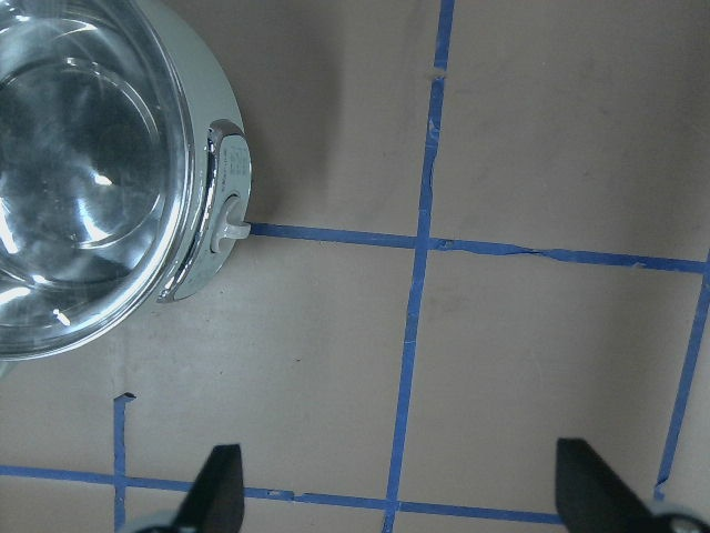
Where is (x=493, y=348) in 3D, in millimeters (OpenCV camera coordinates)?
(114, 68, 433)

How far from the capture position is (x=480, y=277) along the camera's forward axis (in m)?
0.42

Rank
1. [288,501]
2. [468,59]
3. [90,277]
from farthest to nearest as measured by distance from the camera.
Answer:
1. [288,501]
2. [468,59]
3. [90,277]

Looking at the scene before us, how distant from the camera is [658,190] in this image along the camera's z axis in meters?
0.41

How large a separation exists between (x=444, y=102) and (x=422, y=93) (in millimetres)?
18

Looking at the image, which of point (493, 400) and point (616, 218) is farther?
point (493, 400)

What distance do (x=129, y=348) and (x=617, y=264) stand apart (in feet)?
1.35

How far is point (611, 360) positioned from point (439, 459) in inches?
6.65

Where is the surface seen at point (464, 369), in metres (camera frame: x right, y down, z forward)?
(0.090, 0.087, 0.437)

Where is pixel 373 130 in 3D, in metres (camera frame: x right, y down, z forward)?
(0.012, -0.106, 0.402)

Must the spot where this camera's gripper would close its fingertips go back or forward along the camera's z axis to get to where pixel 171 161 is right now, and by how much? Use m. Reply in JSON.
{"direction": "forward", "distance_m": 0.120}

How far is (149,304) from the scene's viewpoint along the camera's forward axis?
301mm

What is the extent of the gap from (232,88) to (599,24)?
28.1 cm

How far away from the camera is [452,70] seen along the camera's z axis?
392 mm

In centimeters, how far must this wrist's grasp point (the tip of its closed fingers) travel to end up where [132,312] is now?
19.3

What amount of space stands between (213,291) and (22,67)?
0.21 m

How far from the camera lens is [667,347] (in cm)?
43.1

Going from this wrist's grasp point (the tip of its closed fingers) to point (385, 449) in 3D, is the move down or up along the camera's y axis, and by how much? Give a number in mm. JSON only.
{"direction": "down", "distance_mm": 102}

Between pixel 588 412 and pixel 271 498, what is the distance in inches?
11.35

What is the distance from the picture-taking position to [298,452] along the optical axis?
45.4 cm

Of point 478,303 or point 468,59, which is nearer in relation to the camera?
point 468,59

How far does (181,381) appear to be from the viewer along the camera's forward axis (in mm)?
443

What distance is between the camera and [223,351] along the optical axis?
43.7 cm

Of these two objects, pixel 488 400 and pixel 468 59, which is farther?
pixel 488 400

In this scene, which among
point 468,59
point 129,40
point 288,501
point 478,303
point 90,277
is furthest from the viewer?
point 288,501

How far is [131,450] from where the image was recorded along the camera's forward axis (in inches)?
17.94

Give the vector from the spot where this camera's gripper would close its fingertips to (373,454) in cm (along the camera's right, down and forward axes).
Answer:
(0.2, 10.7, 29.3)
